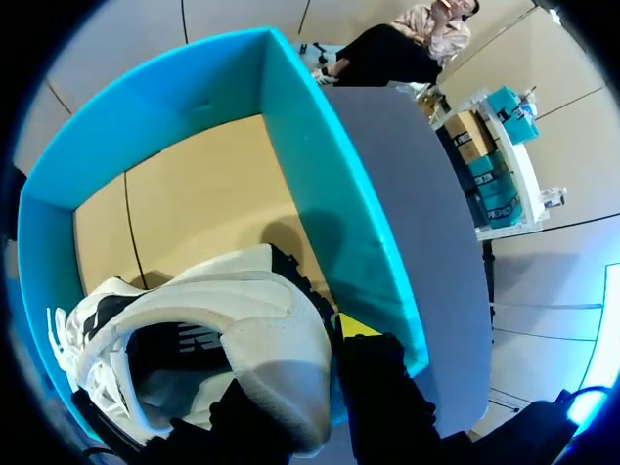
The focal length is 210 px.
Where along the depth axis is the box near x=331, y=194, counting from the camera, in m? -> Maybe 0.138 m.
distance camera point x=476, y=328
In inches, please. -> About 11.2 in from the camera.
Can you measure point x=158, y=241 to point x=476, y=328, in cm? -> Just about 55.6 cm.
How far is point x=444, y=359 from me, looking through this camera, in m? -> It's 0.256 m away.
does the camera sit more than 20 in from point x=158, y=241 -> No.
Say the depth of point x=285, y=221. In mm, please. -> I'd say 230 mm.
